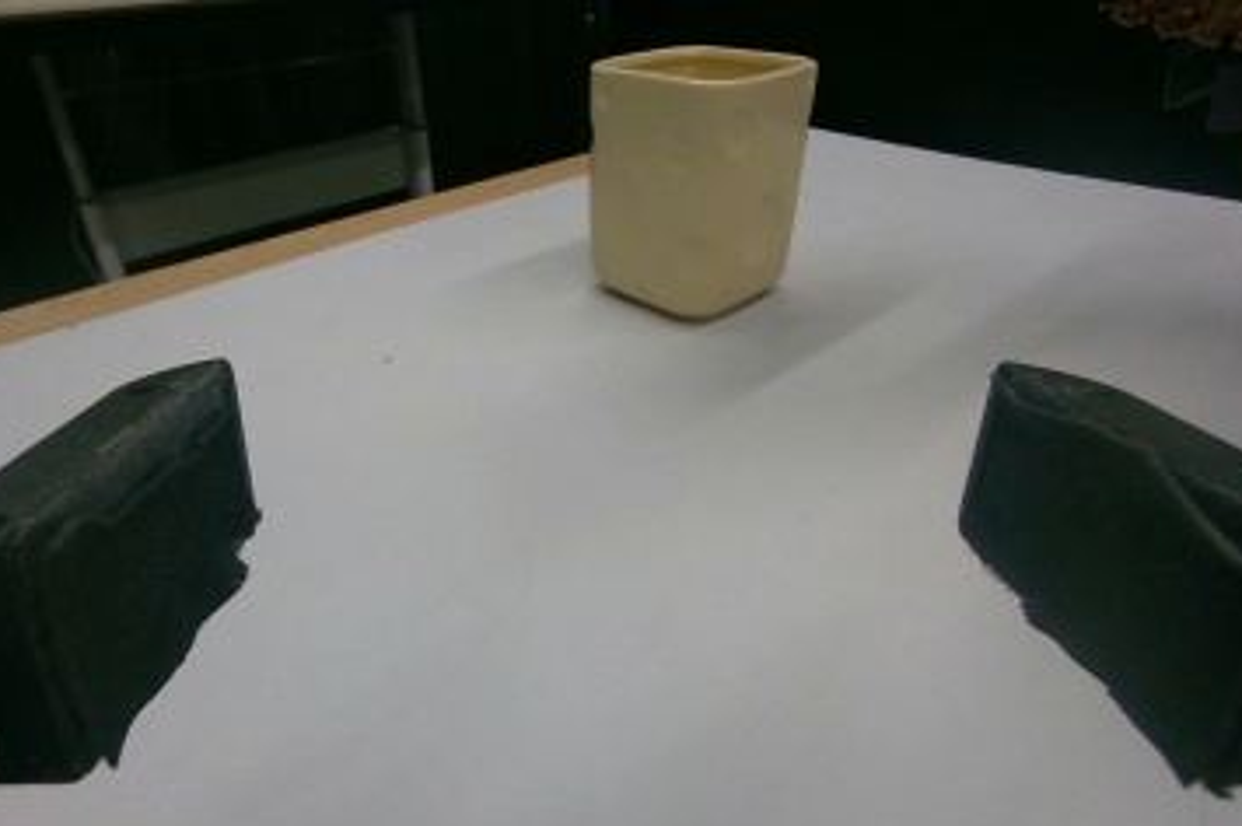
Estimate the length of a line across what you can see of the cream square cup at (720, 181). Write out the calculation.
Actual span ≈ 9.8 cm
Edges: (593, 181), (799, 181)
Span in the image = 799 − 593 = 206 px
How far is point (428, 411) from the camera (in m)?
0.314
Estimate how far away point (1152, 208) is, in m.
0.487
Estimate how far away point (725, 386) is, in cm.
32.5
